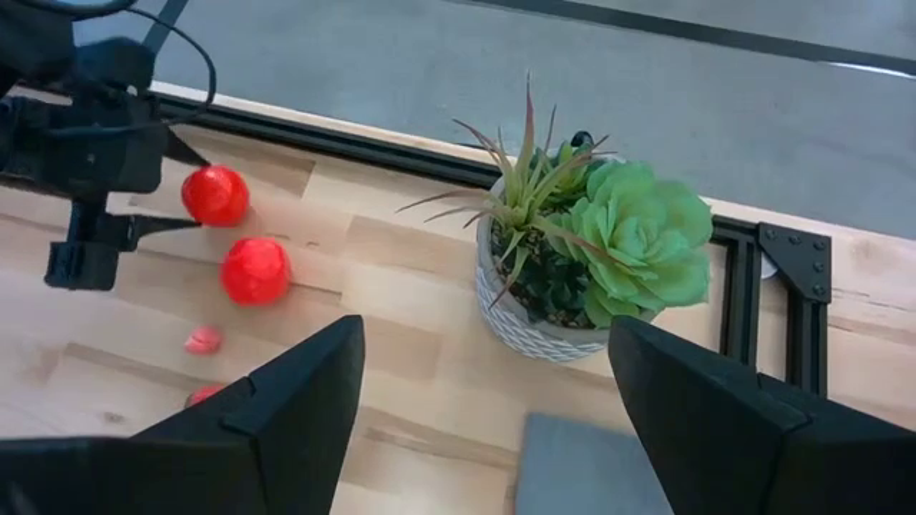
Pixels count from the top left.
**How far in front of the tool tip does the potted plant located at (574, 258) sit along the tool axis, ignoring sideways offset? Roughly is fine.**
143 millimetres

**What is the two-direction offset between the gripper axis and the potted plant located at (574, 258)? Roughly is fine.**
55 millimetres right, 36 millimetres down

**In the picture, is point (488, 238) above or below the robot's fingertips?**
above

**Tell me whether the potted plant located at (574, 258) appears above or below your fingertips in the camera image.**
above

